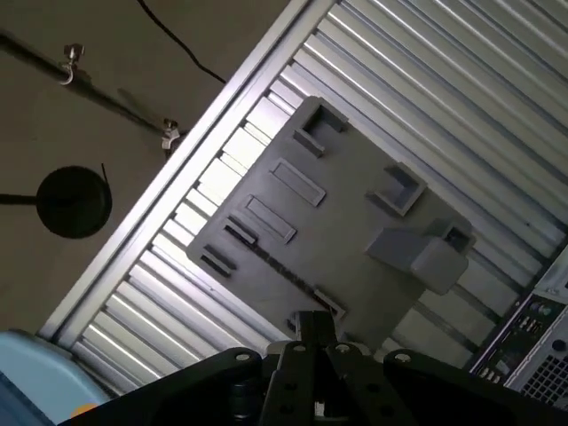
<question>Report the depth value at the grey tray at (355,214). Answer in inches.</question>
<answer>13.9 inches</answer>
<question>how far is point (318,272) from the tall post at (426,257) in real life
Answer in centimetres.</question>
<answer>14.9 centimetres</answer>
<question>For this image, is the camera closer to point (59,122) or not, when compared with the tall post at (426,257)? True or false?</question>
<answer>false</answer>
